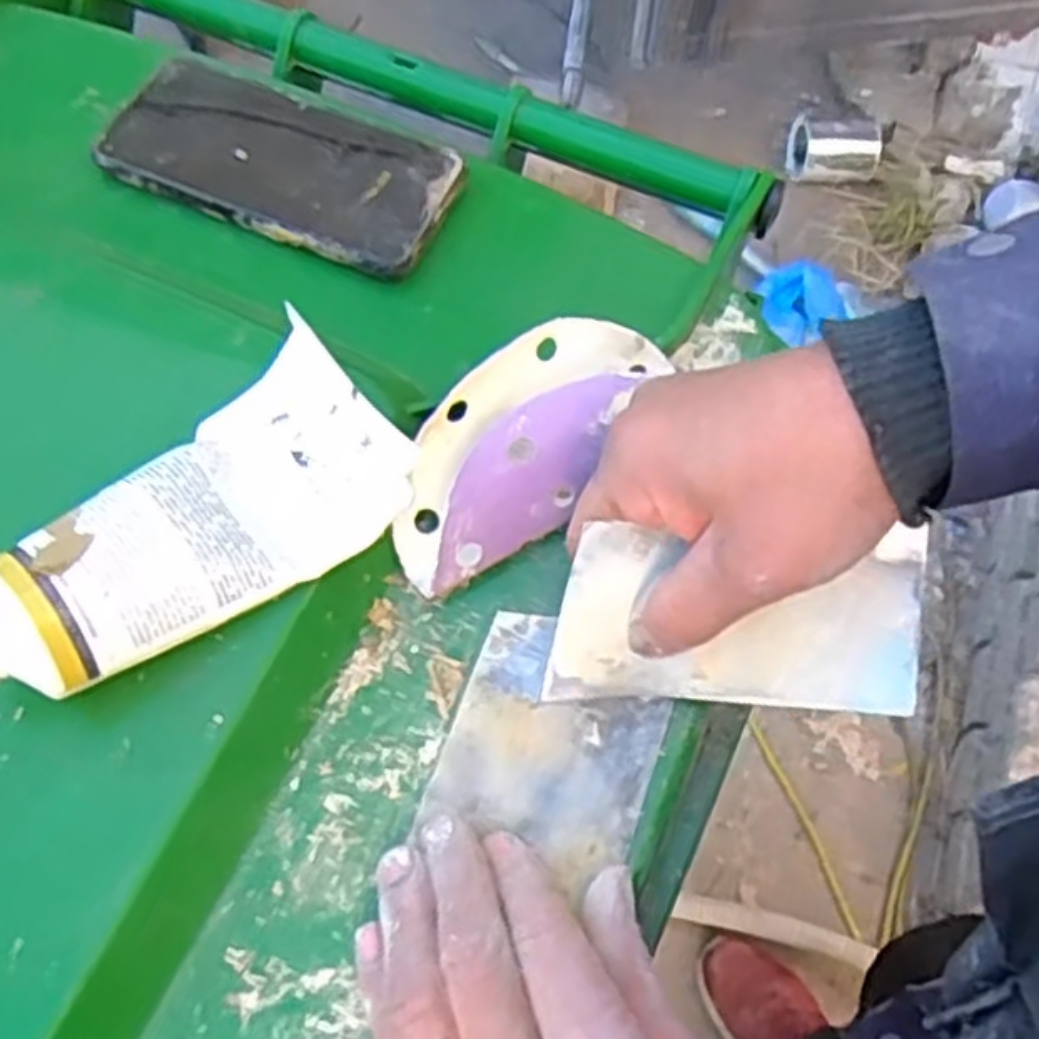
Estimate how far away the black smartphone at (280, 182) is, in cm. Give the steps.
Edges: (123, 109), (439, 223)
Real size parallel to the image plane ≈ 15.3 cm
Size in pixels = √((439 - 123)² + (223 - 109)²) = 336 px
Focal length ≈ 1080 px
Depth = focal length × real size / size in pixels = 1080 × 15.3 / 336 = 49.2 cm
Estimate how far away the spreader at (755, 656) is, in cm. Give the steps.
Edges: (558, 610), (920, 625)
Real size parallel to the image plane ≈ 12.9 cm
Size in pixels = √((920 - 558)² + (625 - 610)²) = 362 px
Depth = focal length × real size / size in pixels = 1080 × 12.9 / 362 = 38.5 cm
